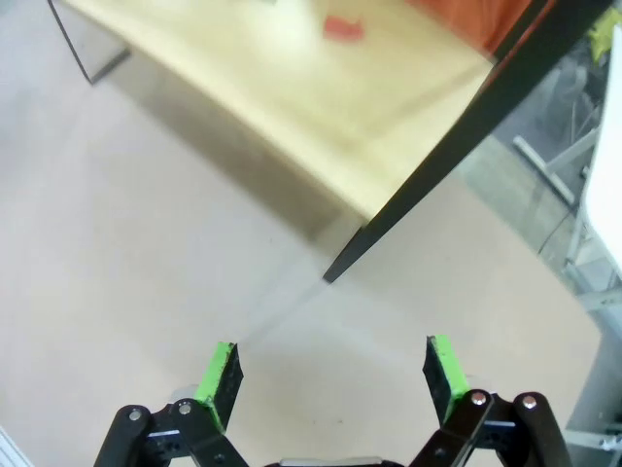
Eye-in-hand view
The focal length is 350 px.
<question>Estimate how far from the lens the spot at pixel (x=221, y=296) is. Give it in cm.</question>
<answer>33.4 cm</answer>
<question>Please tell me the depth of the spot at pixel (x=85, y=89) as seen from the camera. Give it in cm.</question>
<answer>36.9 cm</answer>
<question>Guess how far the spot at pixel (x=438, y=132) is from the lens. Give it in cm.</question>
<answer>22.0 cm</answer>
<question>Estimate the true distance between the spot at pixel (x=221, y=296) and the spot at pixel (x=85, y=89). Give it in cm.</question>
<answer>33.3 cm</answer>
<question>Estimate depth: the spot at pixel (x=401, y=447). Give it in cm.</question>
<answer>31.8 cm</answer>
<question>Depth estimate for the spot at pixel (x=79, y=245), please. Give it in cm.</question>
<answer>32.4 cm</answer>
